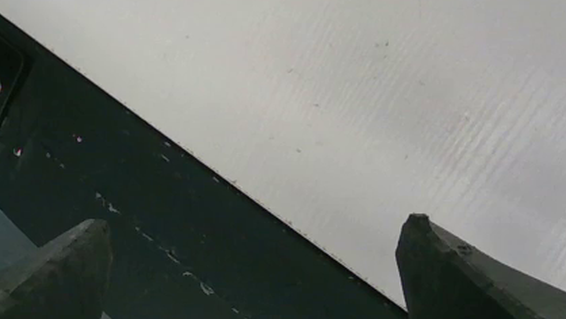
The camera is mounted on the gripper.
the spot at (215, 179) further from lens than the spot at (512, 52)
Yes

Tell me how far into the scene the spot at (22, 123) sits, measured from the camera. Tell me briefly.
Around 44.3 cm.

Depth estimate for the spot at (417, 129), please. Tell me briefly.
Close to 32.5 cm.

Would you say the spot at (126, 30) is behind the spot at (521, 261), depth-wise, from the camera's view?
Yes

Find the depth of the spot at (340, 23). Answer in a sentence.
I'd say 34.5 cm.

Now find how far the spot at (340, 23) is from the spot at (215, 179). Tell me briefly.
About 12.4 cm, straight-line.

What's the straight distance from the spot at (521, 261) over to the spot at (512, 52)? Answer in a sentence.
It's about 10.8 cm.

